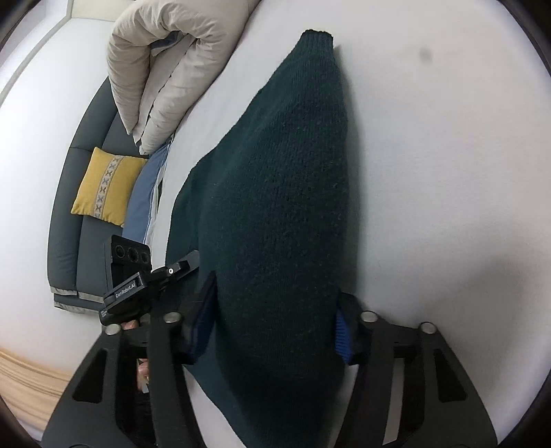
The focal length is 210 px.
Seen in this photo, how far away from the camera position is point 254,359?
0.09m

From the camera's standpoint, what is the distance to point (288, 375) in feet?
0.28

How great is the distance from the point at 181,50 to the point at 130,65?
0.687 feet

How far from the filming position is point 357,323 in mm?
74

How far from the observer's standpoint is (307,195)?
0.316 feet

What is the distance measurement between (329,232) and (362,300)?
0.04m

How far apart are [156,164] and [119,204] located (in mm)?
407

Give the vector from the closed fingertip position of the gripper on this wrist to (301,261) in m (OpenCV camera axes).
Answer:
(0.013, -0.020, -0.036)

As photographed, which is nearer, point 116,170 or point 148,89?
point 148,89

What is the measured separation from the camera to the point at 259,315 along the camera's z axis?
3.61 inches

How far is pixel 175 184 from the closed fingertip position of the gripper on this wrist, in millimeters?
398

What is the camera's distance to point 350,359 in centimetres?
6.2

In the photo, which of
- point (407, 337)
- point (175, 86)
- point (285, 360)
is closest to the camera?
point (407, 337)

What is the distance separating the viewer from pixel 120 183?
3.232 ft

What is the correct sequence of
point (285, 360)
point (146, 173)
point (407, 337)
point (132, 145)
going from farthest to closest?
point (132, 145), point (146, 173), point (285, 360), point (407, 337)

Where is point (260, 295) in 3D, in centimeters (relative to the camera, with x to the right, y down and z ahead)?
(-0.4, 3.2, 9.3)

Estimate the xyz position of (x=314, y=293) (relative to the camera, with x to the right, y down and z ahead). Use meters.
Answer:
(0.020, 0.031, 0.091)

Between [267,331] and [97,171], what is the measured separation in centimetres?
137.5

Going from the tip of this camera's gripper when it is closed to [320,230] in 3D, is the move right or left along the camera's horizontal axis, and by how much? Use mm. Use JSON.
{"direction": "right", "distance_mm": 22}

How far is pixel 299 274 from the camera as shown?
3.62 inches

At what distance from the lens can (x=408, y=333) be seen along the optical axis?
0.06 m

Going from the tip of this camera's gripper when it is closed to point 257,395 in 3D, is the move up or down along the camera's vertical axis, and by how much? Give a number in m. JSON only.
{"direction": "down", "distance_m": 0.055}

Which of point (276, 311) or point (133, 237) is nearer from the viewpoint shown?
point (276, 311)

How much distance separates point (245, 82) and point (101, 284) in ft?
4.68

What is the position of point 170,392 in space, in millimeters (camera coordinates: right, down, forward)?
(-28, 47, 41)

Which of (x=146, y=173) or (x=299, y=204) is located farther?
(x=146, y=173)

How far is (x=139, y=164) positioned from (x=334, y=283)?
132.8 centimetres
